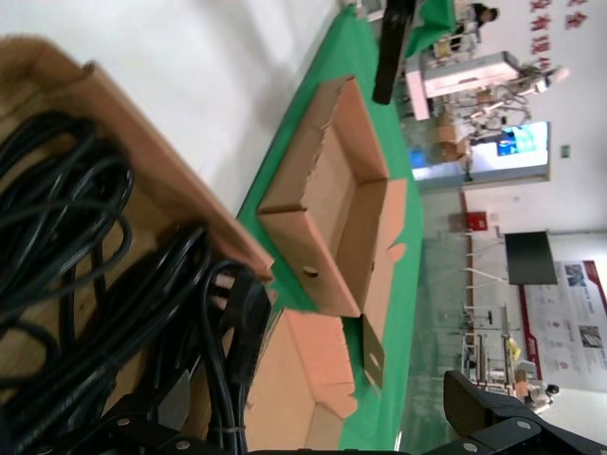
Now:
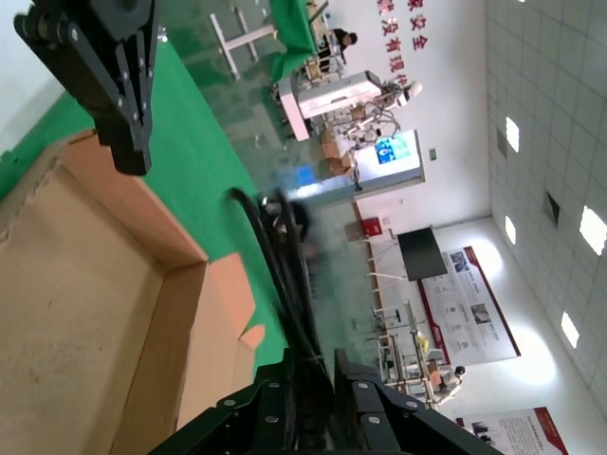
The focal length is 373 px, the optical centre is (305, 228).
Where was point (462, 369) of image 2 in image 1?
[555, 388]
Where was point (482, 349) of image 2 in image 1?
[585, 375]
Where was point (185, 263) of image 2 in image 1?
[374, 177]
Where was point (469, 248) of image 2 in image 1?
[591, 263]
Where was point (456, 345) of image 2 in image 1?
[553, 363]
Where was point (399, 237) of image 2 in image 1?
[507, 236]
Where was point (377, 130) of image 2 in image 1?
[503, 118]
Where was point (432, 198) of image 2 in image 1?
[554, 201]
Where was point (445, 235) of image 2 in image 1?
[563, 243]
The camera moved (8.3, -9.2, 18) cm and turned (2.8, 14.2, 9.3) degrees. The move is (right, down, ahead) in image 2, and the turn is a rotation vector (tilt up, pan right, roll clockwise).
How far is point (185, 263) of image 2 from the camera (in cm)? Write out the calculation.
In image 1: (374, 177)
Lens distortion: small
With the camera's turn undone = (374, 177) rotated by (-2.8, -14.2, -9.3) degrees = (274, 193)
Parallax in x = 274 − 185 = 89 px
Pixels from centre = 274 − 305 = -31 px
Depth = (focal length × move right − pixels from centre × move ahead) / parallax = (373 × 8.3 − (-31) × 18) / 89 = (3095.9 − (-558)) / 89 = 3653.9 / 89 = 41.1 cm
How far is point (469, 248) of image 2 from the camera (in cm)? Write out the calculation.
In image 1: (591, 263)
Lens distortion: small
With the camera's turn undone = (591, 263) rotated by (-2.8, -14.2, -9.3) degrees = (469, 242)
Parallax in y = 242 − 248 = -6 px, too small to triangulate
Depth by eye ≈ 485.9 cm
